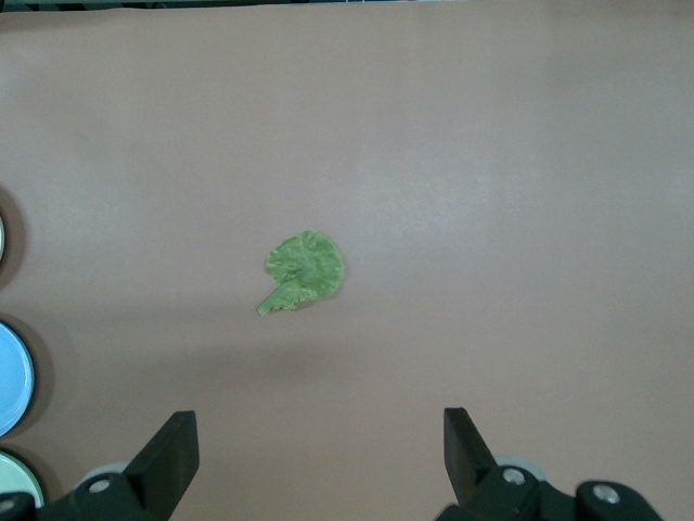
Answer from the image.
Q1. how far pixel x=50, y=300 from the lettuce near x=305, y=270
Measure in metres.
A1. 0.389

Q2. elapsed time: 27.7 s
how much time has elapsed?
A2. 27.7 s have elapsed.

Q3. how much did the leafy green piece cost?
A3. there's no way to tell its price from the photo.

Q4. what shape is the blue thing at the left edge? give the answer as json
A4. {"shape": "round"}

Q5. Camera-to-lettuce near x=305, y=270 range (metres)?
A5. 0.620

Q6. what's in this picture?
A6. a piece of green leaf lies on a plain beige surface, with round blue and pale green things at the left edge and two black gripper fingers at the bottom.

